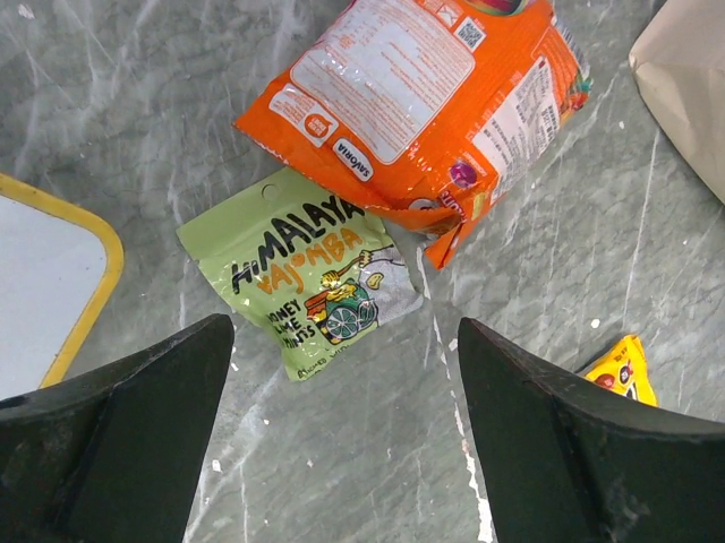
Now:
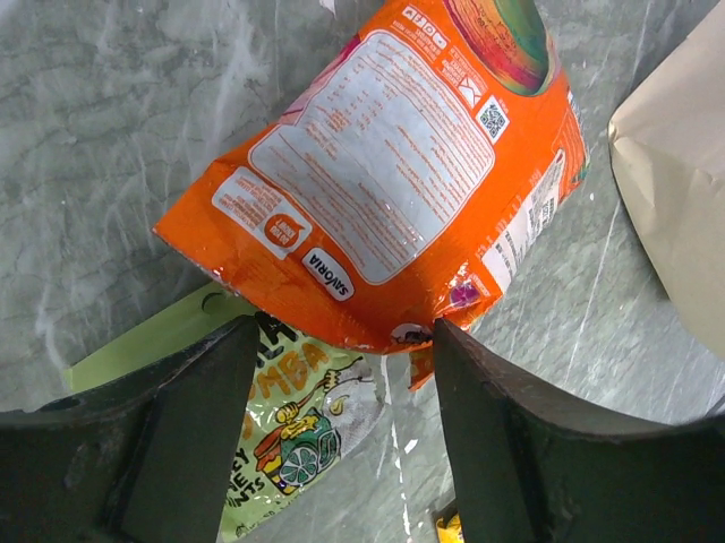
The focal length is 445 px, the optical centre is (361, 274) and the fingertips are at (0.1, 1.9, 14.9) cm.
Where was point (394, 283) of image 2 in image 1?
[401, 162]
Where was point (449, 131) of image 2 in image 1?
[431, 43]
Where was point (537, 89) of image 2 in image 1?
[512, 11]
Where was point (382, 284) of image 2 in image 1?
[392, 163]
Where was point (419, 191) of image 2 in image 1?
[411, 87]
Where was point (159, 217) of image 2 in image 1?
[237, 118]
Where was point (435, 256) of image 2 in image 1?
[430, 137]
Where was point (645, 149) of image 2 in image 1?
[665, 69]
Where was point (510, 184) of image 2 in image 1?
[491, 82]
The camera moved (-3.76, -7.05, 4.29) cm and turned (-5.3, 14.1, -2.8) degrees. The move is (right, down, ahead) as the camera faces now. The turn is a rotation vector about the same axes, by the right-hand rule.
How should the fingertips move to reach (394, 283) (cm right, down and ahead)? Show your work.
In image 1: (401, 162)
Lens distortion: small
Without the rotation = (401, 162) rotated by (5.3, -14.1, 2.8) degrees = (297, 115)
Shift in y = 115 - 283 = -168 px
Pixels from centre = 115 - 274 = -159 px
Depth = (focal length * move down - pixels from centre * move ahead) / shift = (445 * (-7.05) - (-159) * 4.29) / (-168) = (-3137.25 - (-682.11)) / (-168) = -2455.14 / (-168) = 14.6 cm
Right of the camera = (x - centre x) * depth / focal length = (394 - 361) * 14.6 / 445 = 1.1 cm
Down from the camera = (y - centre y) * depth / focal length = (283 - 274) * 14.6 / 445 = 0.3 cm
From the fingertips = (right, down, depth) - fingertips = (1.1, 0.3, 14.6) - (0.1, 1.9, 14.9) = (1.0, -1.6, -0.3) cm
Would closing now pinch that exact spot? maybe
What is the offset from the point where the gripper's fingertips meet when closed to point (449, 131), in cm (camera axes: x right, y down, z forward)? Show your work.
In image 1: (431, 43)
Lens distortion: small
Without the rotation = (431, 43) rotated by (5.3, -14.1, 2.8) degrees = (334, -8)
Shift in y = -8 - 131 = -139 px
Pixels from centre = -8 - 274 = -282 px
Depth = (focal length * move down - pixels from centre * move ahead) / shift = (445 * (-7.05) - (-282) * 4.29) / (-139) = (-3137.25 - (-1209.78)) / (-139) = -1927.47 / (-139) = 13.9 cm
Right of the camera = (x - centre x) * depth / focal length = (449 - 361) * 13.9 / 445 = 2.7 cm
Down from the camera = (y - centre y) * depth / focal length = (131 - 274) * 13.9 / 445 = -4.5 cm
From the fingertips = (right, down, depth) - fingertips = (2.7, -4.5, 13.9) - (0.1, 1.9, 14.9) = (2.6, -6.4, -1.0) cm
Would closing now pinch that exact spot? no
